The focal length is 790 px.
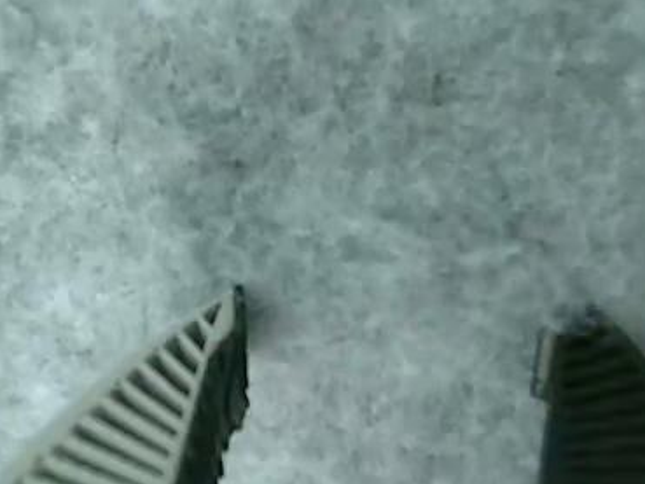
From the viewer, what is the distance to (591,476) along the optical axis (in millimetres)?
91

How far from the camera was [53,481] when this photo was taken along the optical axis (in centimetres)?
8.4

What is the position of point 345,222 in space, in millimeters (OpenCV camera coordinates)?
(3, -3, 112)

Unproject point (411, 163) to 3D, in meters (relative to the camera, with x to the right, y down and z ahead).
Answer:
(0.012, -0.011, 0.110)

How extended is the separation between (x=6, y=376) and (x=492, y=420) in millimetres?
74

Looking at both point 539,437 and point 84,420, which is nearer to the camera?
point 84,420

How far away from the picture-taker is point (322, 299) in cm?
11.6

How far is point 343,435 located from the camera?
0.411 ft

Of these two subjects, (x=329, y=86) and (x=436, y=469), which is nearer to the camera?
(x=329, y=86)

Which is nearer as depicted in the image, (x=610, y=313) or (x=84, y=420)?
(x=84, y=420)

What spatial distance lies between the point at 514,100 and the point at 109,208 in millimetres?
57

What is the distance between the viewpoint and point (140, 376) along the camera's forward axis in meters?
0.099

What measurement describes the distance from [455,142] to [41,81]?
2.20 inches

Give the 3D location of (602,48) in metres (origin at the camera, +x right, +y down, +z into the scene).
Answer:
(0.037, -0.026, 0.106)

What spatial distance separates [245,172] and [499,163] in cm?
3.5

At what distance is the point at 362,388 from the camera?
12.2cm

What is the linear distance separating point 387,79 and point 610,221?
0.038m

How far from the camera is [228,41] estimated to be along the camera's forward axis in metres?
0.103

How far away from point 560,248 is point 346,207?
0.032m

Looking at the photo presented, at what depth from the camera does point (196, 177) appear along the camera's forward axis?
0.357 ft

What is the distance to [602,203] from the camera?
0.371 feet
